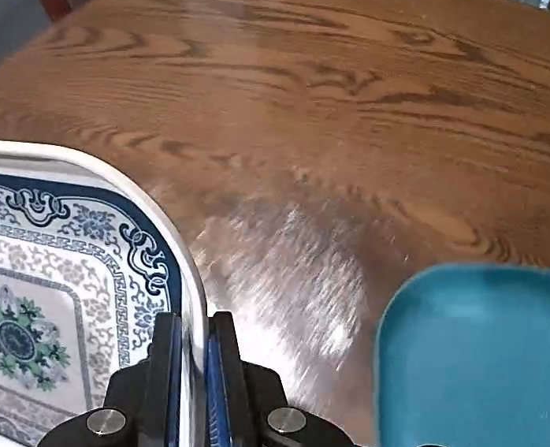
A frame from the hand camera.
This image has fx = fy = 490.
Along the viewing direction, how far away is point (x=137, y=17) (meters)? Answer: 0.423
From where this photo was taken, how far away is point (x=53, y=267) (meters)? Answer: 0.137
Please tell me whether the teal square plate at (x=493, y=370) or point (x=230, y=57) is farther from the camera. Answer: point (x=230, y=57)
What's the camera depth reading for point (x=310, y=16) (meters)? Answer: 0.394
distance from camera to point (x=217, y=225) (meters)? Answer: 0.300
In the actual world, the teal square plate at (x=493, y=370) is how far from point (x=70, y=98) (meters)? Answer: 0.372
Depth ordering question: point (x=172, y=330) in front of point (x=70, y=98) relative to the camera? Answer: yes
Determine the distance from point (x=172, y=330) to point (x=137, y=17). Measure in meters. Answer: 0.398
